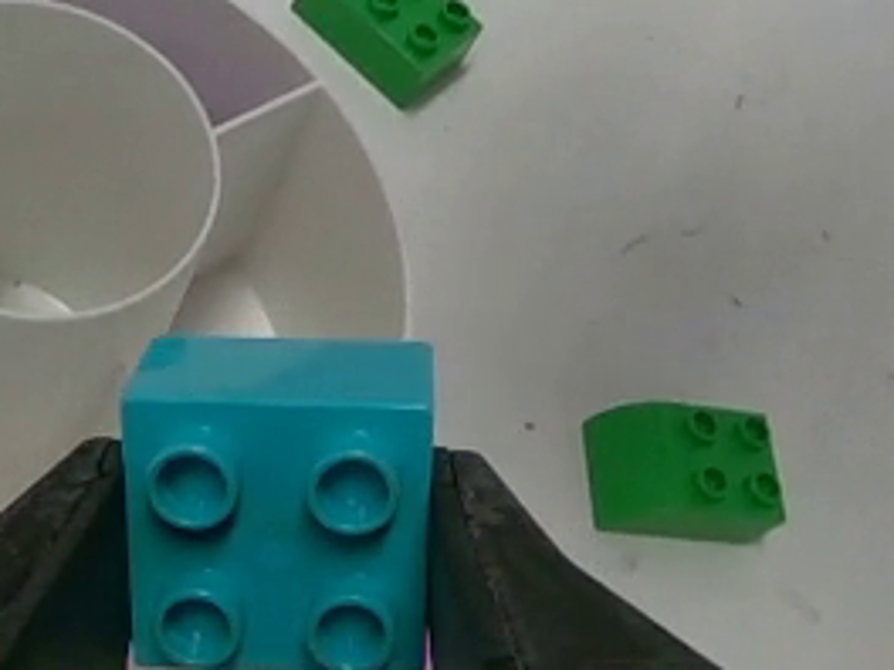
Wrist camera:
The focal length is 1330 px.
The cyan lego seen at (275, 455) is fixed. To meet it, should the lime arched brick seen at (675, 465) go farther from the camera or closer to the camera? Reply with one of those two words. Answer in JSON. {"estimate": "closer"}
To bring the lime arched brick seen at (675, 465) to the cyan lego seen at (275, 455), should the robot move it toward the left or the right side of the image? Answer in JSON. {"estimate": "left"}
Based on the image, is the lime arched brick seen at (675, 465) more than 2 cm across? Answer in JSON. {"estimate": true}
